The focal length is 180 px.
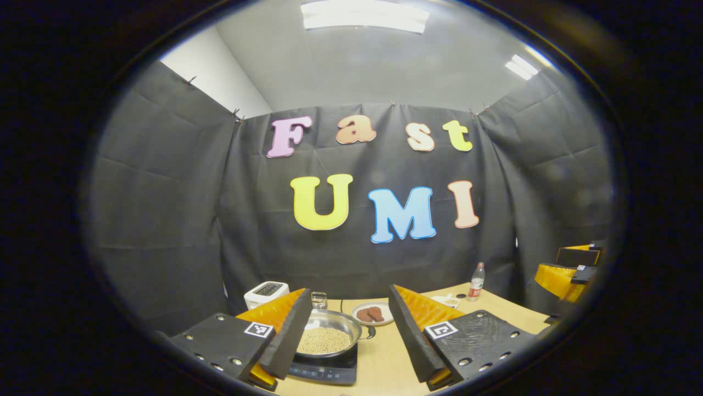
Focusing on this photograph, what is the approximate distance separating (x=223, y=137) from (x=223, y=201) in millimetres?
618

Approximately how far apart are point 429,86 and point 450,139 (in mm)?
1654

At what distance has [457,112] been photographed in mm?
1125

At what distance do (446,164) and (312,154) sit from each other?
88.4cm

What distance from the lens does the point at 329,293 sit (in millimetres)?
896

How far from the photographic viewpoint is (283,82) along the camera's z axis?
6.091 feet

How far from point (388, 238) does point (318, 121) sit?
1.02 metres

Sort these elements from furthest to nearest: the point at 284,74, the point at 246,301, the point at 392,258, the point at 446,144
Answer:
the point at 284,74
the point at 446,144
the point at 392,258
the point at 246,301

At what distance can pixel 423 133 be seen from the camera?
1084mm

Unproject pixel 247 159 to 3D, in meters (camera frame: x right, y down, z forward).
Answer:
(-0.743, -0.341, 1.070)

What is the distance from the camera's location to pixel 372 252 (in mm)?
938

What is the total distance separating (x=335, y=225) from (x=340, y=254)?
18.5cm

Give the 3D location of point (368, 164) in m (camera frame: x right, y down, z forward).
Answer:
(0.102, -0.259, 1.042)

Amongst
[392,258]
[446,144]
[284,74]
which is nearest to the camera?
[392,258]

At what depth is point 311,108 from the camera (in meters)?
1.21

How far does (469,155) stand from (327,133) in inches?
40.95

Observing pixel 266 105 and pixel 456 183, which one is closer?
pixel 456 183

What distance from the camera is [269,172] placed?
1038 mm

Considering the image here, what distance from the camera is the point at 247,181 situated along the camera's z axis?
1028mm

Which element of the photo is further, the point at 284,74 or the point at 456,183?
the point at 284,74

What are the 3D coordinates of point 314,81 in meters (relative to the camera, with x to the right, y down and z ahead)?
(-0.533, -1.963, 1.918)

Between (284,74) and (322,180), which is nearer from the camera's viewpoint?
(322,180)

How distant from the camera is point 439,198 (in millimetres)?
981
